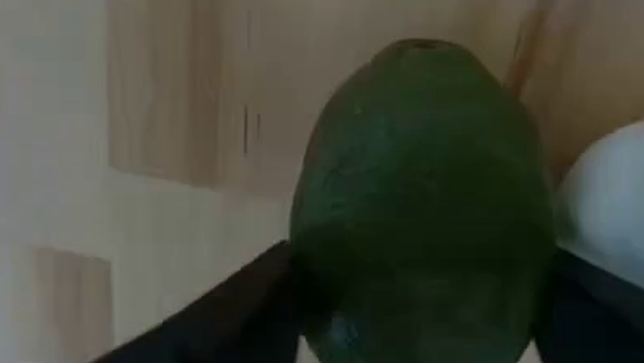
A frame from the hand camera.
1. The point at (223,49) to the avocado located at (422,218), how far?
Approx. 0.066m
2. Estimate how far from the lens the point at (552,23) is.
Approx. 0.112m
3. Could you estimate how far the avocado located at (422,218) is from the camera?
Approx. 0.087m
